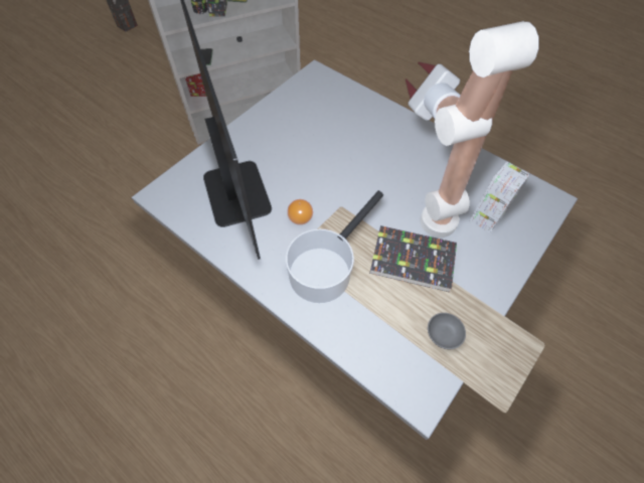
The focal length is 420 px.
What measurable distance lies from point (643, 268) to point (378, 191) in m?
1.91

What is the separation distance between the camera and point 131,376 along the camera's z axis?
1.90 meters

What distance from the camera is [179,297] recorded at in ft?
6.91

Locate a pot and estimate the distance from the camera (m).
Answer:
[324,260], 1.156 m

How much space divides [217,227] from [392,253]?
0.50 meters

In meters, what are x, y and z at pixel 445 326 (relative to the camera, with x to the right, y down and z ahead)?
(0.310, 0.214, 1.061)

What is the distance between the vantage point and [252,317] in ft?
6.74

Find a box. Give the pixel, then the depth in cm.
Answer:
(499, 196), 109.6 cm

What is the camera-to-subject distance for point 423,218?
1.20 meters

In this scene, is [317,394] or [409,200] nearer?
[409,200]

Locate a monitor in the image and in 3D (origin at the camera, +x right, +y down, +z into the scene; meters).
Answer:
[211,178], at (-0.338, -0.193, 1.294)

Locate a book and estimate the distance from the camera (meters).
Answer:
(415,259), 1.142 meters

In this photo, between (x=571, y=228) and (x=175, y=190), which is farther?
(x=571, y=228)

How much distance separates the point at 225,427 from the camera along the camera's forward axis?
179.7 centimetres

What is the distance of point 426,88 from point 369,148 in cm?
38.6

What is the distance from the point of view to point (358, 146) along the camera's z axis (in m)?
1.39

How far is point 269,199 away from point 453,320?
61.6cm

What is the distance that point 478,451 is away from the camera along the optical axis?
5.772 ft

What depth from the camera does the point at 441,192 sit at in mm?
1097

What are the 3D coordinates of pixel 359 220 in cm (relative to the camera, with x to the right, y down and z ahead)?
(9.9, -5.4, 110.7)

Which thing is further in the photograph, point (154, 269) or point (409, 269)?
point (154, 269)
